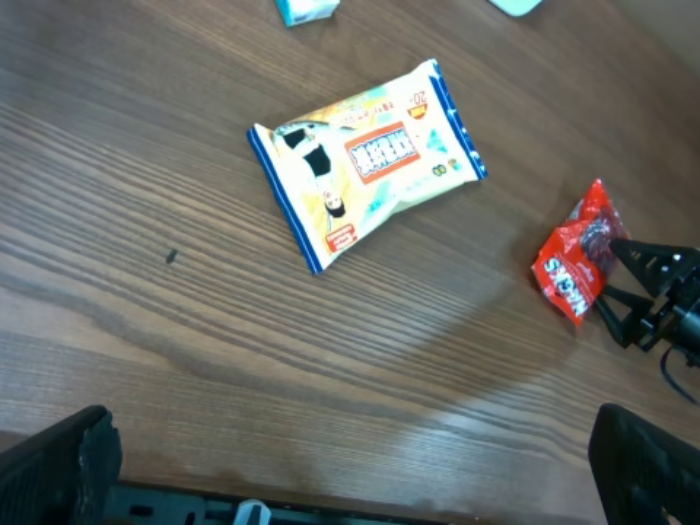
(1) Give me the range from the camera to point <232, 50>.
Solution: ~41.7cm
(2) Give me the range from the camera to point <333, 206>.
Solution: ~40.9cm
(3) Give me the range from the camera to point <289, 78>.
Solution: ~43.9cm
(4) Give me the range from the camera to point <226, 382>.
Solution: ~38.7cm
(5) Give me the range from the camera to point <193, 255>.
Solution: ~38.5cm
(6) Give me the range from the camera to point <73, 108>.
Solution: ~35.6cm
